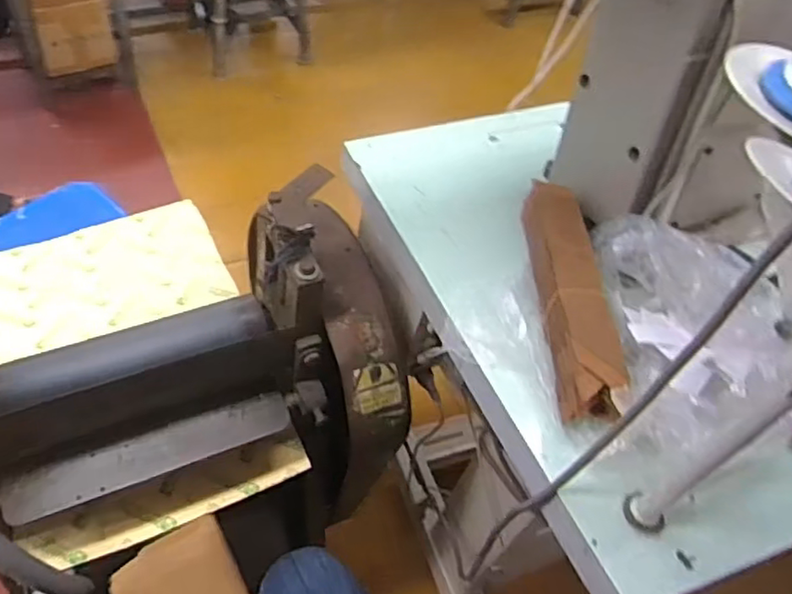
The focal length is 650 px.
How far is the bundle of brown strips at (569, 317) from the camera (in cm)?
59.2
